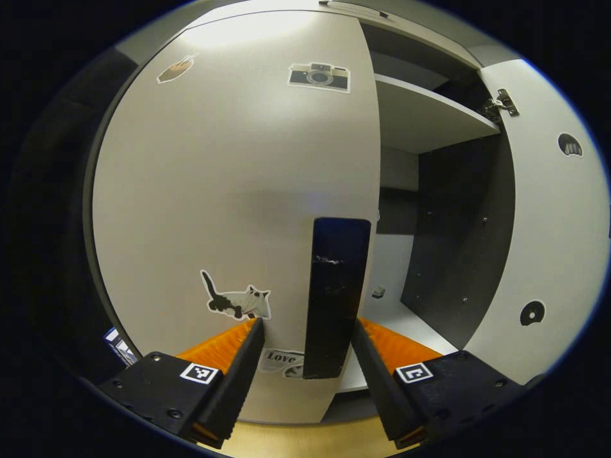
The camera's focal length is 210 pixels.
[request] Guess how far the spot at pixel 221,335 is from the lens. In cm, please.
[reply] Approximately 10.7 centimetres.
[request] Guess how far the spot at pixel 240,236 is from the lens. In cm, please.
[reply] Approximately 12.9 centimetres.
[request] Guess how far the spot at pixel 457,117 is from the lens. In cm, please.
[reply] Approximately 18.0 centimetres.
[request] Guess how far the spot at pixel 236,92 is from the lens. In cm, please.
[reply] Approximately 11.4 centimetres.
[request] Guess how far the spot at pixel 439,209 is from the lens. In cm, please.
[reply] Approximately 35.0 centimetres.
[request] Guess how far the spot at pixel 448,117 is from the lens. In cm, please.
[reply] Approximately 18.9 centimetres.
